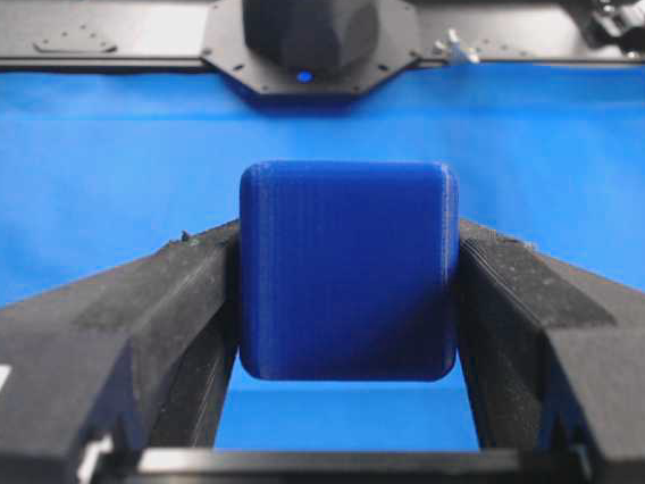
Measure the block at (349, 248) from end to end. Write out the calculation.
Real size ≈ 3.5 cm
Edge pixels: (349, 163), (349, 381)
Size in the image = 381 - 163 = 218 px
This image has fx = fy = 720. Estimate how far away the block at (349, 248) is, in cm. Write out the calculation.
Depth = focal length · real size / size in the image = 720 · 3.5 / 218 = 11.6 cm
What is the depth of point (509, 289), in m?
0.109
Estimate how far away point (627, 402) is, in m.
0.083
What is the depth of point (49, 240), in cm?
51.0
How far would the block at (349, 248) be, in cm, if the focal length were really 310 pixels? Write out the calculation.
Depth = focal length · real size / size in the image = 310 · 3.5 / 218 = 5.0 cm
